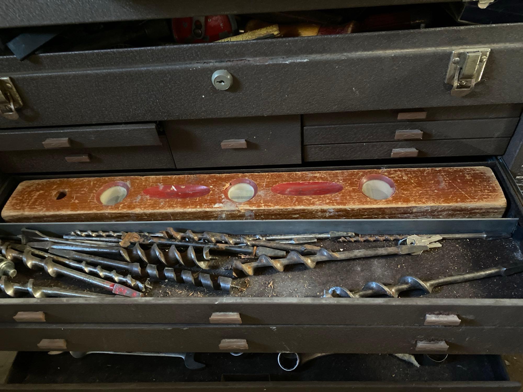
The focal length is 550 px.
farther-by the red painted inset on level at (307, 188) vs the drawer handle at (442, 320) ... 12.5 centimeters
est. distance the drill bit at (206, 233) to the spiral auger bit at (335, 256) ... 16.3 centimeters
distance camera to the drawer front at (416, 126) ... 67.8 centimeters
